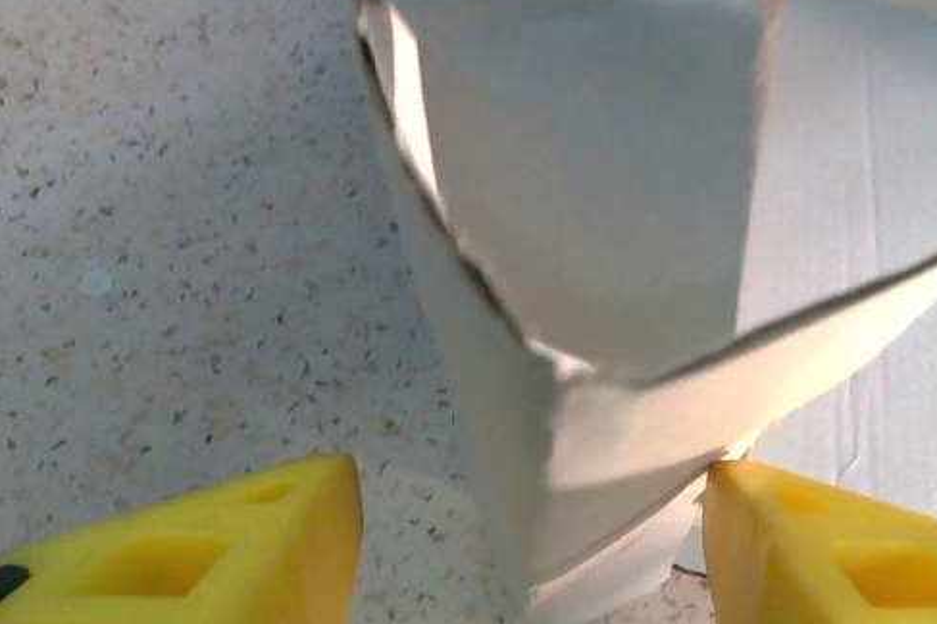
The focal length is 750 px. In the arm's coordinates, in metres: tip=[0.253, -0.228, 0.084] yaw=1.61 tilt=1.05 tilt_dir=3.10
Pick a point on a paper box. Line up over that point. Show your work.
Paper box: at (570, 4)
Going straight down, the gripper lands at: (485, 579)
Gap right in the picture ≈ -0.006 m (as if seen from straight overhead; perspective puts the point's pixel right of the landing spot)
Gap up in the picture ≈ 0.015 m
Picture right, in the arm's axes = (cos(yaw), sin(yaw)) = (cos(1.61), sin(1.61)) = (-0.039, 0.999)
Picture up, in the arm's axes = (-sin(yaw), cos(yaw)) = (-0.999, -0.039)
Move = gap right × picture right + gap up × picture up = -0.006 × (-0.039, 0.999) + 0.015 × (-0.999, -0.039) = (-0.015, -0.007) m
New position = tip + move = (0.253, -0.228) + (-0.015, -0.007) = (0.238, -0.235) m
Distance to move = √((-0.015)² + (-0.007)²) = 0.017 m
Lined up before the move (within 0.02 m)? 0.017 < 0.02, so yes
